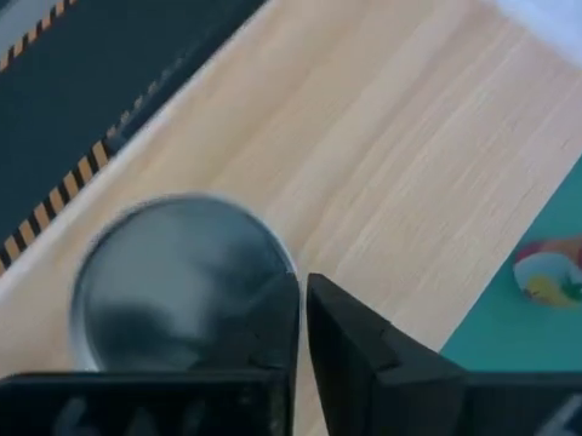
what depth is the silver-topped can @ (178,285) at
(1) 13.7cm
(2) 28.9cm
1
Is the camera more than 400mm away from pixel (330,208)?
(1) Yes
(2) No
2
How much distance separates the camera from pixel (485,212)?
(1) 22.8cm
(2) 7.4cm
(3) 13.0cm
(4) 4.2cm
1
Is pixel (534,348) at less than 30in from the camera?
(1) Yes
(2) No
1
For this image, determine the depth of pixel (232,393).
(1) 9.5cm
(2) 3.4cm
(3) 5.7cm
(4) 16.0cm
2
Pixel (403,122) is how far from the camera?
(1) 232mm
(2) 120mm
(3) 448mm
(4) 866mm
1
